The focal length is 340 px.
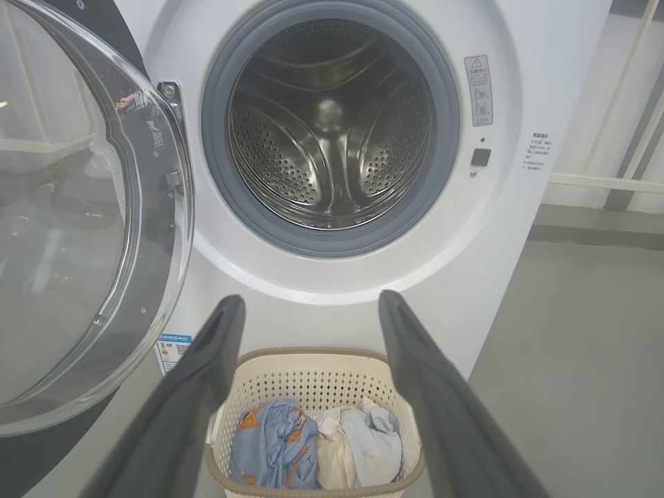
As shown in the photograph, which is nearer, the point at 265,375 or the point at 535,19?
the point at 535,19

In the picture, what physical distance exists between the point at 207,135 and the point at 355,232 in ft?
0.791

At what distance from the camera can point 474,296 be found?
54.0cm

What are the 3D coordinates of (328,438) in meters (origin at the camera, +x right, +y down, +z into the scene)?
(-0.005, 0.285, 0.517)

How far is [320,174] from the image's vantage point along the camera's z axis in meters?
0.490

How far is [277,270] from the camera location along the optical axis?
528 mm

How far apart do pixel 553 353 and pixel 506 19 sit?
718 millimetres

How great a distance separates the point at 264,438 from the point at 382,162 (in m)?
0.428

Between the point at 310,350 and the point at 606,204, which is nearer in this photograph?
the point at 310,350

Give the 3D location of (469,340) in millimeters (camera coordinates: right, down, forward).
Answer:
(232, 156, 589)

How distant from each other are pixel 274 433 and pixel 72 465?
31.2 centimetres

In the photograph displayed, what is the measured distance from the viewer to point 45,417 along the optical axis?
0.564ft

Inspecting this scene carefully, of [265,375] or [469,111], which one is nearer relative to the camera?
[469,111]

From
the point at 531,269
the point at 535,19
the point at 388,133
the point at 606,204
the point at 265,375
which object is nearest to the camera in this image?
the point at 535,19

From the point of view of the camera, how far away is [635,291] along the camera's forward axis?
3.412 ft

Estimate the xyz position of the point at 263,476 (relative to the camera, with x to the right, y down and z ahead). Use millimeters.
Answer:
(-92, 304, 453)

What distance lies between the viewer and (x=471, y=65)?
391 mm

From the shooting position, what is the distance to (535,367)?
74.3 cm

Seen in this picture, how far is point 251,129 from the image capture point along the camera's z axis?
440 millimetres

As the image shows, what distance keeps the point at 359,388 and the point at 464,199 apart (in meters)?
0.357

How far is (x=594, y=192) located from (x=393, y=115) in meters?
1.475

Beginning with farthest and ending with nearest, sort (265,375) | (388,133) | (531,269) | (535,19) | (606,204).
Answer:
(606,204)
(531,269)
(265,375)
(388,133)
(535,19)

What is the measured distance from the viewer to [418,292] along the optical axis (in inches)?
20.98
